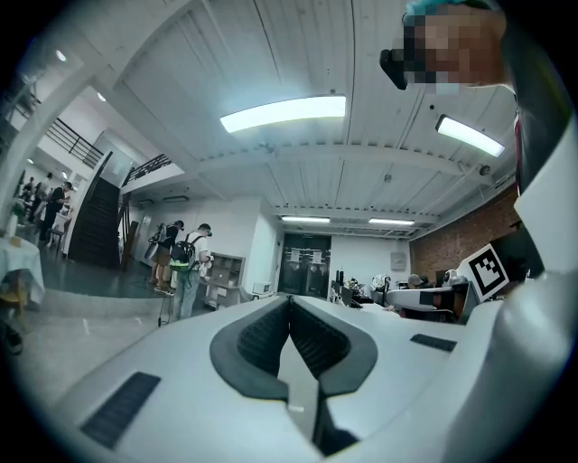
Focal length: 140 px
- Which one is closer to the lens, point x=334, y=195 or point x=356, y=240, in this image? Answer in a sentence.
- Between point x=334, y=195 and point x=356, y=240, the one more in the foreground is point x=334, y=195.
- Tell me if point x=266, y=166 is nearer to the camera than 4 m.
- yes
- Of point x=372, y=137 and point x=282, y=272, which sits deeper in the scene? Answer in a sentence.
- Between point x=372, y=137 and point x=282, y=272, the object deeper in the scene is point x=282, y=272.
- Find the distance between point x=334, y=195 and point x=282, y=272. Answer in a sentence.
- The distance of point x=334, y=195 from point x=282, y=272 is about 3.65 m.
